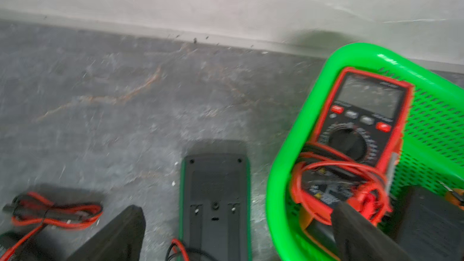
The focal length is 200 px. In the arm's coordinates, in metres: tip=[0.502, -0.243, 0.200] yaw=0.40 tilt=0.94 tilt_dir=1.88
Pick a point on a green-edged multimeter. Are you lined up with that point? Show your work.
Green-edged multimeter: pixel (216, 206)
Where the gripper would land if lowered vertically: (222, 214)
Error right in the picture ≈ -0.008 m
Error up in the picture ≈ 0.008 m
Picture right, in the arm's axes = (cos(yaw), sin(yaw)) = (cos(0.40), sin(0.40)) = (0.921, 0.389)
Picture up, in the arm's axes = (-sin(yaw), cos(yaw)) = (-0.389, 0.921)
Move = error right · picture right + error up · picture up = -0.008 · (0.921, 0.389) + 0.008 · (-0.389, 0.921) = (-0.010, 0.004) m
Target = tip + move = (0.502, -0.243) + (-0.010, 0.004) = (0.492, -0.239) m
Length of the move = √((-0.010)² + 0.004²) = 0.011 m
Lined up (within 0.02 m)? 0.011 < 0.02, so yes
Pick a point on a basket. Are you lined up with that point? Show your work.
Basket: pixel (278, 180)
Where the gripper would land if lowered vertically: (222, 214)
Error right in the picture ≈ 0.047 m
Error up in the picture ≈ 0.027 m
Picture right, in the arm's axes = (cos(yaw), sin(yaw)) = (cos(0.40), sin(0.40)) = (0.921, 0.389)
Picture up, in the arm's axes = (-sin(yaw), cos(yaw)) = (-0.389, 0.921)
Move = error right · picture right + error up · picture up = 0.047 · (0.921, 0.389) + 0.027 · (-0.389, 0.921) = (0.033, 0.043) m
Target = tip + move = (0.502, -0.243) + (0.033, 0.043) = (0.535, -0.200) m
Length of the move = √(0.033² + 0.043²) = 0.054 m
Lined up (within 0.02 m)? 0.054 ≥ 0.02, so no
